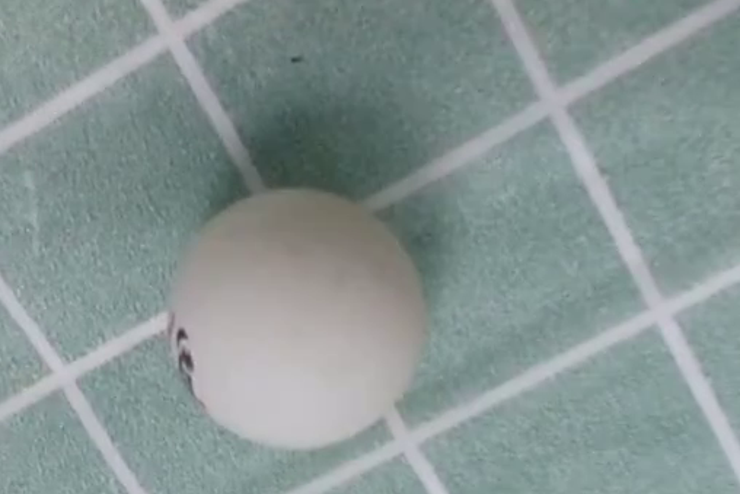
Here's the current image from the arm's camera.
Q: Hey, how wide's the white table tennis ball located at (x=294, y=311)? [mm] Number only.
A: 37
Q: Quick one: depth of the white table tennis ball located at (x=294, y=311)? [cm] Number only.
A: 18.6
